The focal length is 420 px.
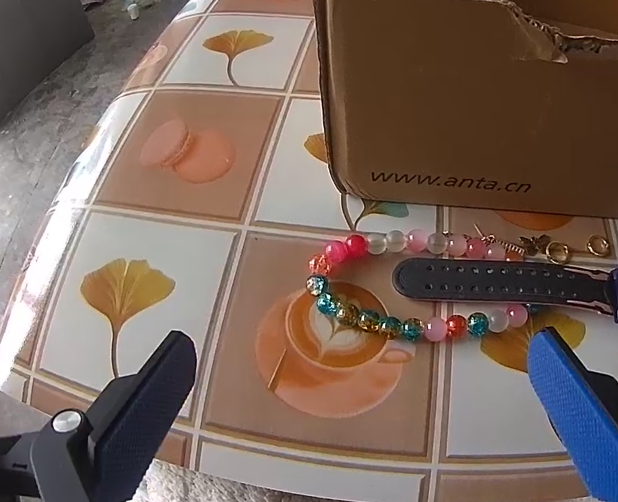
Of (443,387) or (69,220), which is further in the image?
(69,220)

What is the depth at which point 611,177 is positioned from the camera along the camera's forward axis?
0.513 feet

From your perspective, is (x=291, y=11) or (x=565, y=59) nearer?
(x=565, y=59)

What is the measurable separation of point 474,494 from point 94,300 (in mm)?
194

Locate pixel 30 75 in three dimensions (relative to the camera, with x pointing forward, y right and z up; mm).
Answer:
(1094, -966, 558)

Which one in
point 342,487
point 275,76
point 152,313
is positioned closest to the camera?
point 342,487

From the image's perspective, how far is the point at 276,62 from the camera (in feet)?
0.881

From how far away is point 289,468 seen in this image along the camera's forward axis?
150 millimetres

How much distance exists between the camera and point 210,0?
32.3cm

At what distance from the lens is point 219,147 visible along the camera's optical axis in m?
0.233

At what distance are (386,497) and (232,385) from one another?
7.8 cm

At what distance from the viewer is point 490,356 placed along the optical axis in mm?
163

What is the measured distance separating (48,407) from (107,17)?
163.4 cm

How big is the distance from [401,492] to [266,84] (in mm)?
243

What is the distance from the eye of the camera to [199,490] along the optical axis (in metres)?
0.163

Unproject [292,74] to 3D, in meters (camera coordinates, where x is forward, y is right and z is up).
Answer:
(0.261, -0.013, 0.117)

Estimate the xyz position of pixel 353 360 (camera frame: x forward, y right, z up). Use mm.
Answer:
(169, 18, -46)

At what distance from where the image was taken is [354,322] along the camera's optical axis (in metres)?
0.172

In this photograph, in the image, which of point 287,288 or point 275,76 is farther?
point 275,76

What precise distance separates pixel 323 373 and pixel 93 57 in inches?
55.98

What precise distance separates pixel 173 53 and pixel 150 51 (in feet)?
0.111

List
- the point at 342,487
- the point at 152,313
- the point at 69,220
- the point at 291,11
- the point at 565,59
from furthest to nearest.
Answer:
1. the point at 291,11
2. the point at 69,220
3. the point at 152,313
4. the point at 342,487
5. the point at 565,59

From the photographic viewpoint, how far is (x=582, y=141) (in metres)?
0.141
